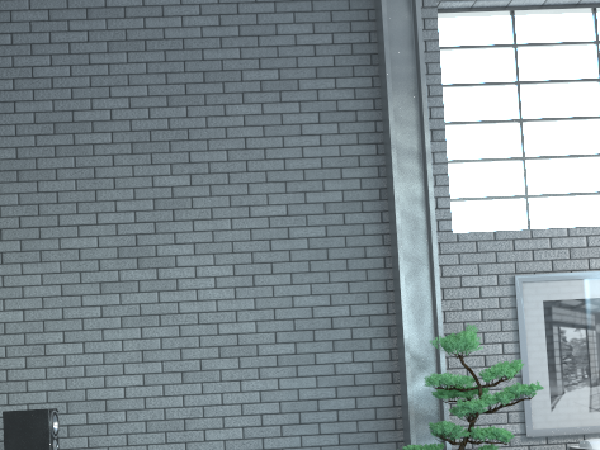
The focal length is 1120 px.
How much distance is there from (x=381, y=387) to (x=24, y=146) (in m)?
2.66

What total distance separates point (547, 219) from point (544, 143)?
1.64ft

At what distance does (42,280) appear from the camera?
268 inches

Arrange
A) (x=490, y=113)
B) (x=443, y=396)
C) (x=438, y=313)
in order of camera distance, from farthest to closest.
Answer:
1. (x=490, y=113)
2. (x=438, y=313)
3. (x=443, y=396)

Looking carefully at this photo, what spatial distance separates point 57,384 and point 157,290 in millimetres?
837

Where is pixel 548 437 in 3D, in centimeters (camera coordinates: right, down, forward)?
(155, 133, 701)

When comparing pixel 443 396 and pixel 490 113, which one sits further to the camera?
pixel 490 113

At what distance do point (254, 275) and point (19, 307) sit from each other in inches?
57.1

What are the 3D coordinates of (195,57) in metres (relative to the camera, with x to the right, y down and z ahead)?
(-0.65, -1.04, 7.14)

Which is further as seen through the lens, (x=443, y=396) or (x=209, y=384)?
(x=209, y=384)

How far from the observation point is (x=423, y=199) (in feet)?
22.8

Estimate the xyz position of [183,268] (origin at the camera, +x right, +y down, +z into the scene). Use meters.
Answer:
(-0.72, 0.27, 6.91)

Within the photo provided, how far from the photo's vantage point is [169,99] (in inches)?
278

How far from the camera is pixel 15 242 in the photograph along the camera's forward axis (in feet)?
22.4

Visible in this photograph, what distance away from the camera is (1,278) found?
267 inches

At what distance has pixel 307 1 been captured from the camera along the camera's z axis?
286 inches

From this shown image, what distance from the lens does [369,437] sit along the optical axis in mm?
6879

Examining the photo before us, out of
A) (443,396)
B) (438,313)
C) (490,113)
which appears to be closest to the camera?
(443,396)

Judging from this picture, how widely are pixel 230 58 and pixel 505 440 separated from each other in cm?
295

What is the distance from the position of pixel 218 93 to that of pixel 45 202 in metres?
1.28

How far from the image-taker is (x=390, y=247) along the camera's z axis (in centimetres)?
709

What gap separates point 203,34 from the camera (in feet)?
23.5
